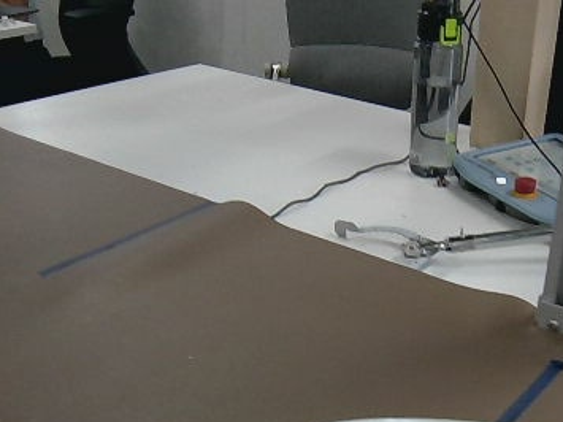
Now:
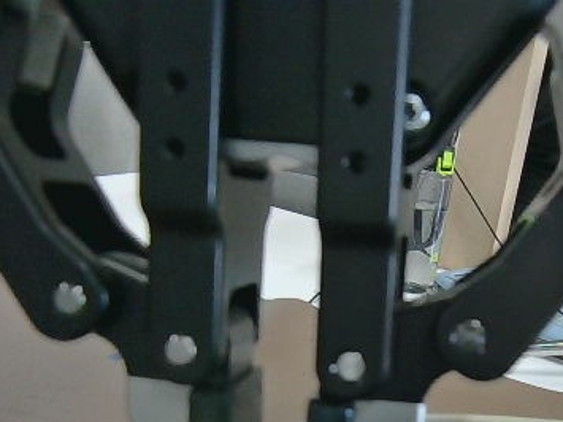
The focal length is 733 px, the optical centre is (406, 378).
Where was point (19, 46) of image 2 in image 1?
out of view
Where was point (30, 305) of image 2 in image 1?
out of view
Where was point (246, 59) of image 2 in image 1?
out of view
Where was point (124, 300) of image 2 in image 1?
out of view
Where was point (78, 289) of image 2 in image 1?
out of view
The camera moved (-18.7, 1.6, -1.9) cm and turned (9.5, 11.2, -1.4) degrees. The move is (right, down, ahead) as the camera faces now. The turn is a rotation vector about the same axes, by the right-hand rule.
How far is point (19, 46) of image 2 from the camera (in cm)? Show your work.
Same point in image 1: out of view, so can't triangulate
Depth by eye ≈ 10.8 cm
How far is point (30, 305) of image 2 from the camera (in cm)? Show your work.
Same point in image 1: out of view, so can't triangulate
Depth by eye ≈ 11.9 cm
